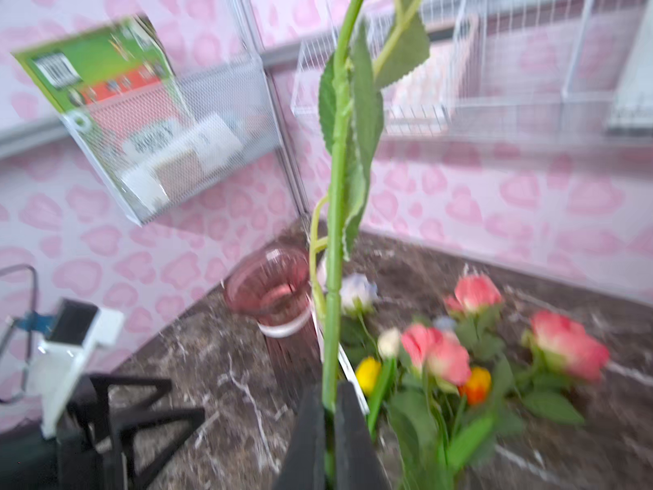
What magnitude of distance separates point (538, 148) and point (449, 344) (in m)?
0.310

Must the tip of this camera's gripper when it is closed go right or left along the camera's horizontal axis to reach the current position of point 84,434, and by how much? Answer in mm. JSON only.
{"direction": "left", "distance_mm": 184}

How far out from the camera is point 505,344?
1.314 ft

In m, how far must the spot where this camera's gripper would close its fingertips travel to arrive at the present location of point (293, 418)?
0.348

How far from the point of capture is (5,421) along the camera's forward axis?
0.481 m

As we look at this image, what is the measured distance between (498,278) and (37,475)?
59.5cm

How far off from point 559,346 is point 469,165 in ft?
0.965

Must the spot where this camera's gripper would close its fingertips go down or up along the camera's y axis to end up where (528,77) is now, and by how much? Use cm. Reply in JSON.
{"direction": "up", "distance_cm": 26.3}

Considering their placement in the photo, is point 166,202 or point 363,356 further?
point 166,202

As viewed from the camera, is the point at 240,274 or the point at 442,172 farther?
the point at 442,172

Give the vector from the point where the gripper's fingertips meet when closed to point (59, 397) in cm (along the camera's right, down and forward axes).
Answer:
(-19.8, 5.5, 10.4)

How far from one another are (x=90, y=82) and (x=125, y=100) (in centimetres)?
6.2

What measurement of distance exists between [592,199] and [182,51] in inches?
30.09

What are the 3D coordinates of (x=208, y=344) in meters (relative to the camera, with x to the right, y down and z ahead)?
(-0.232, 0.182, 0.532)

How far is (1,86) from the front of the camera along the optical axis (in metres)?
0.398

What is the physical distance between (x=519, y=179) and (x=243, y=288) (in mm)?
460

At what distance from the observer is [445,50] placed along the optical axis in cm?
35.3

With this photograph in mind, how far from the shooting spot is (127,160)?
0.473m

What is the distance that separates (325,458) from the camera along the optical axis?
0.243 ft

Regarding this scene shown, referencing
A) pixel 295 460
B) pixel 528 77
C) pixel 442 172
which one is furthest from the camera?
pixel 442 172

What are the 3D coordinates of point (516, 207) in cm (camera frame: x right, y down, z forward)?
(32.7, -6.0, 48.0)

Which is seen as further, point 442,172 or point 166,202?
point 442,172

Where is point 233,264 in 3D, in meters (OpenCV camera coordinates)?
(-0.257, 0.050, 0.752)

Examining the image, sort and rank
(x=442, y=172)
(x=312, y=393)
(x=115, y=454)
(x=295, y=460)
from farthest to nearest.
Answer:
(x=442, y=172)
(x=115, y=454)
(x=312, y=393)
(x=295, y=460)

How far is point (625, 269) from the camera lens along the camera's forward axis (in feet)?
1.395

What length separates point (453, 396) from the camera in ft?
1.125

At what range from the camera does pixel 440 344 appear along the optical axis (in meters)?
0.340
